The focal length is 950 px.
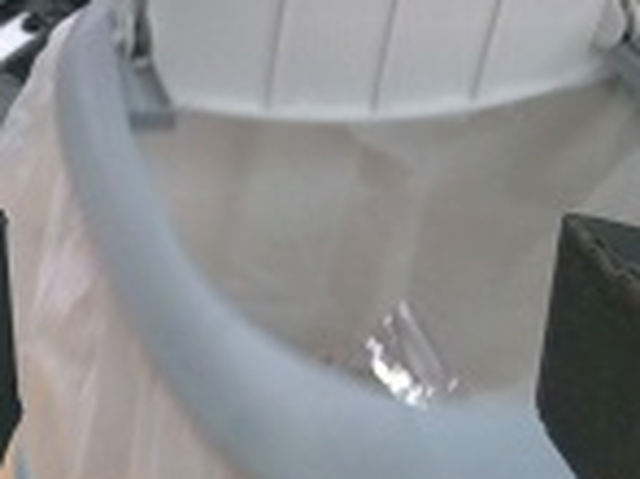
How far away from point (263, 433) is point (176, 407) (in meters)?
0.017

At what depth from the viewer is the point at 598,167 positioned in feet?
0.945

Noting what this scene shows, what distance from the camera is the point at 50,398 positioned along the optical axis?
191 mm

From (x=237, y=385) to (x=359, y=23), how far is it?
0.132 m

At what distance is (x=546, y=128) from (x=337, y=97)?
69mm

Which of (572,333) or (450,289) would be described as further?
(450,289)

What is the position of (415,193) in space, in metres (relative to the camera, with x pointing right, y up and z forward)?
(0.028, 0.014, 0.294)

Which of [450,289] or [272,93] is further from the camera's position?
[450,289]

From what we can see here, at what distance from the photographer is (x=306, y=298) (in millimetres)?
304

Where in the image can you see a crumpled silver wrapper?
(398, 359)

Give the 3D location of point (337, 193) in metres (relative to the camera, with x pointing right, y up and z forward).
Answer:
(0.004, 0.013, 0.284)

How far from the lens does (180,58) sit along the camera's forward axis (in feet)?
0.777

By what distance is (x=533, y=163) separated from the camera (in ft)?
0.967

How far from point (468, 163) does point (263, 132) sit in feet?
0.224

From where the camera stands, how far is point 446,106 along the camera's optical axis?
0.907 feet

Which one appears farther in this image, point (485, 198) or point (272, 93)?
point (485, 198)

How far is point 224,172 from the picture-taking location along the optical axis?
0.858 feet

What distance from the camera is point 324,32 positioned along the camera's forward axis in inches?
9.83
